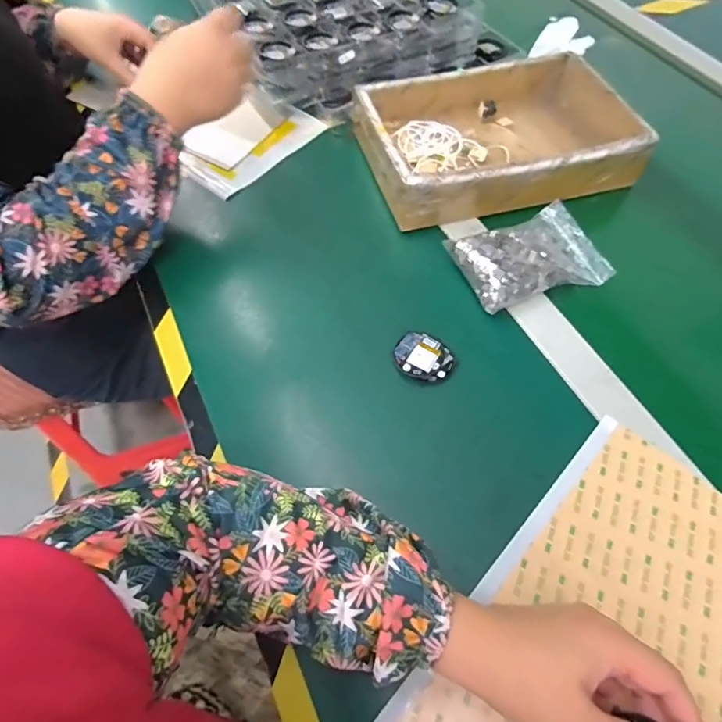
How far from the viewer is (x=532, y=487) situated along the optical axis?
36.9 cm

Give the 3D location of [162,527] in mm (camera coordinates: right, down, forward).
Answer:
(-103, 86, 244)

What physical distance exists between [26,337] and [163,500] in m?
0.530

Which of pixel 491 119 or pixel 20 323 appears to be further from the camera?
pixel 491 119

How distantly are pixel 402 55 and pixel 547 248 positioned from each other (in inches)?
13.57

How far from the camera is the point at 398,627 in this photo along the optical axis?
9.91 inches

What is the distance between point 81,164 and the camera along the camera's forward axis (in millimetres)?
406

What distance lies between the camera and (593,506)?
351 mm

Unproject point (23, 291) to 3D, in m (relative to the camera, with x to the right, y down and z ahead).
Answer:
(-0.289, -0.059, 0.405)

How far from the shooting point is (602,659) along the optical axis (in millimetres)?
244

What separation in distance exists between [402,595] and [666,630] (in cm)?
19.4

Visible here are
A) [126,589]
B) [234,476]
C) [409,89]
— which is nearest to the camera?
[126,589]

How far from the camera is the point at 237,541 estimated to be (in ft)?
0.904

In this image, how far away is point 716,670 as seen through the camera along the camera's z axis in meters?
0.302

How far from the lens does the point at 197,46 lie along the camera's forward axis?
424 mm

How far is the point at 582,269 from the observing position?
0.462 m

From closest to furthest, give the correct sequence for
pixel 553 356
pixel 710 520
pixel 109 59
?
pixel 710 520, pixel 553 356, pixel 109 59

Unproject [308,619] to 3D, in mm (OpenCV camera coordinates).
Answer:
(-30, 147, 270)

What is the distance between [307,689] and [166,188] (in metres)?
0.433

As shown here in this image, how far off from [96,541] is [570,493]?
0.313 m

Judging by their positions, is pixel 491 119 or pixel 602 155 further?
pixel 491 119

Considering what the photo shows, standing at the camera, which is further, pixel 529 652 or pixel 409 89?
pixel 409 89

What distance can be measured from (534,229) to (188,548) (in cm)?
41.1
